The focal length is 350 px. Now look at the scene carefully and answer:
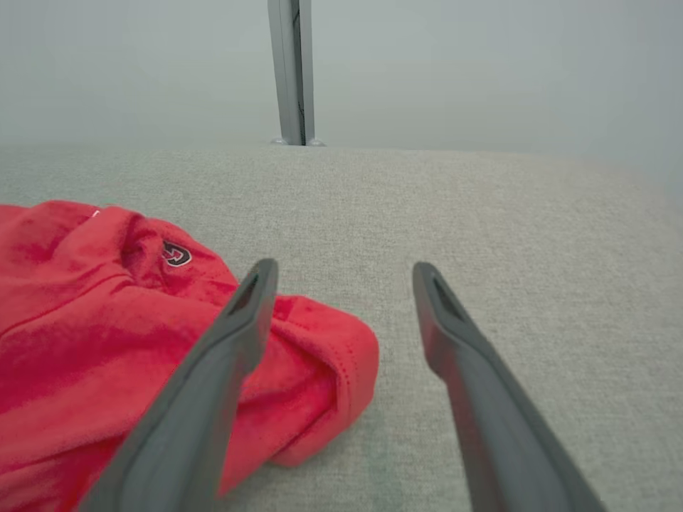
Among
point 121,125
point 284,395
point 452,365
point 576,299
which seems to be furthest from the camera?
point 121,125

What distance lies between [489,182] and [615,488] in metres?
0.242

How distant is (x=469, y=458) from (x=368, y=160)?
305 millimetres

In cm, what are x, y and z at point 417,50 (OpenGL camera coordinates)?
(12.2, 33.1, -54.9)

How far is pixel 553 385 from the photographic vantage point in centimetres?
16.2

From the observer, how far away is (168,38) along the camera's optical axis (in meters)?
0.561

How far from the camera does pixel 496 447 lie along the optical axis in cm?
6.0

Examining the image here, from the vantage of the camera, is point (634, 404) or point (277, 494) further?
point (634, 404)

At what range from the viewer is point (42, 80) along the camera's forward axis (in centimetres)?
61.6

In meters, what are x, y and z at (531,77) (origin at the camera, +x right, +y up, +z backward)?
(0.315, 0.296, -0.557)

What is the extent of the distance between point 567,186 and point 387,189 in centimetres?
16.8

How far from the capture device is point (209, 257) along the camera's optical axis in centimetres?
20.1

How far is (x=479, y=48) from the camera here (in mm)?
538

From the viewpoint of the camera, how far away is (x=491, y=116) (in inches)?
23.76

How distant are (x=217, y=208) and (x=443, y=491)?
229mm

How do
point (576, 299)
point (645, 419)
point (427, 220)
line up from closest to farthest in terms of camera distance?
1. point (645, 419)
2. point (576, 299)
3. point (427, 220)

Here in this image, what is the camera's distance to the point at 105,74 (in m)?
0.603

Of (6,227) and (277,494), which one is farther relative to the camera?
(6,227)

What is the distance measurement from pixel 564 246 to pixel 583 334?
0.260 ft

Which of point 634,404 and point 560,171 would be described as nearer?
point 634,404

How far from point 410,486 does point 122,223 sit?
0.577ft

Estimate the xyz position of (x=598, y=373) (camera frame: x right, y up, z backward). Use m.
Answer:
(0.128, -0.059, -0.167)

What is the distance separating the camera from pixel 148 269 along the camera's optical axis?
170 millimetres
